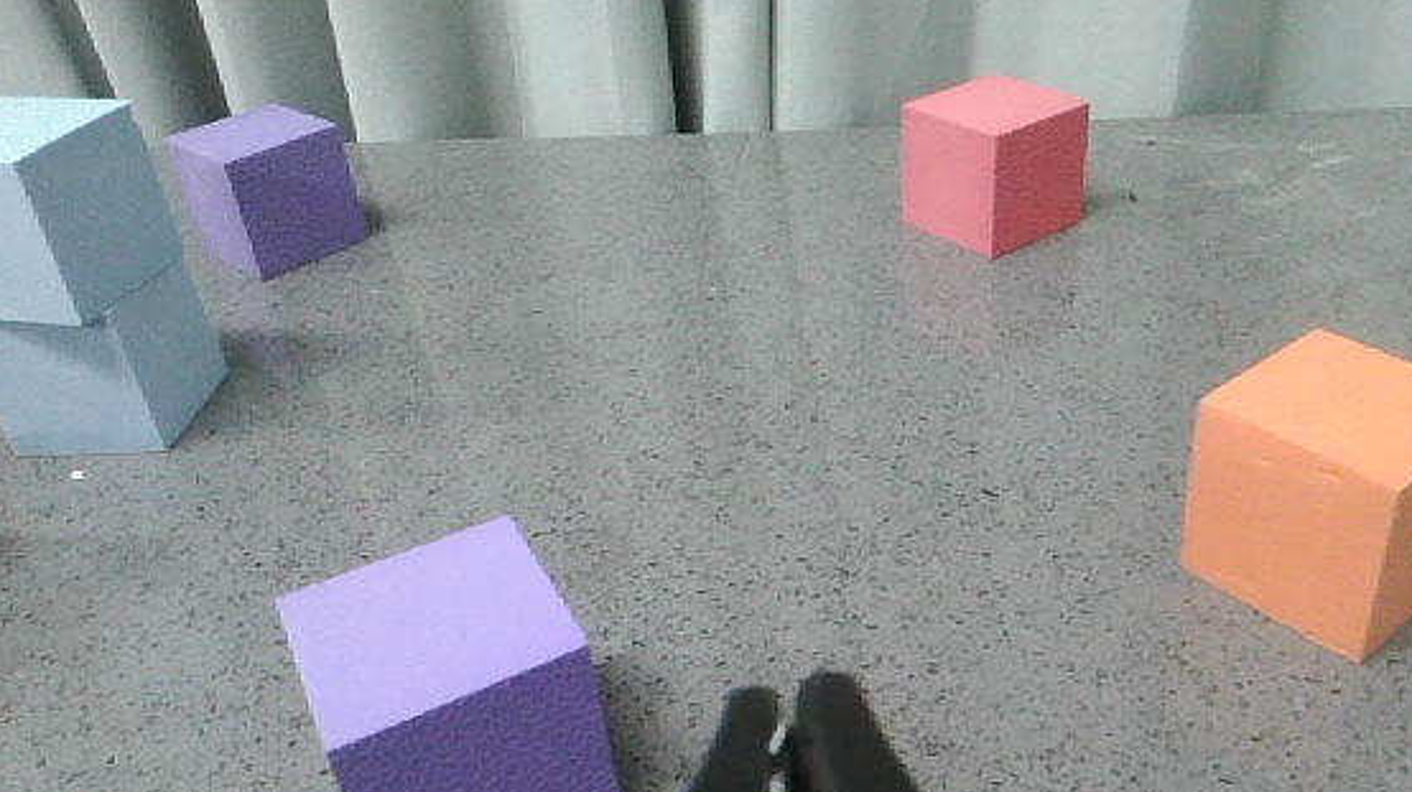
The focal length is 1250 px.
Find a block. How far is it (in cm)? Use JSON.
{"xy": [1344, 457], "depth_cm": 33.3}
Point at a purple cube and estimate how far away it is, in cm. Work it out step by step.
Location: (263, 176)
Opposite edges: (192, 215), (347, 165)
Apparent span = √((347 - 192)² + (215 - 165)²) = 163 px
Real span ≈ 7.8 cm
Depth = focal length × real span / apparent span = 1250 × 7.8 / 163 = 59.8 cm
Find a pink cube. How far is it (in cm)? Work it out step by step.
Location: (992, 143)
Opposite edges: (903, 166), (1084, 166)
Apparent span = 1084 - 903 = 181 px
Real span ≈ 8.4 cm
Depth = focal length × real span / apparent span = 1250 × 8.4 / 181 = 58.0 cm
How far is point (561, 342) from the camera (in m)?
0.538
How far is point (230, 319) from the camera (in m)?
0.574
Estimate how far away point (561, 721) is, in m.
0.298
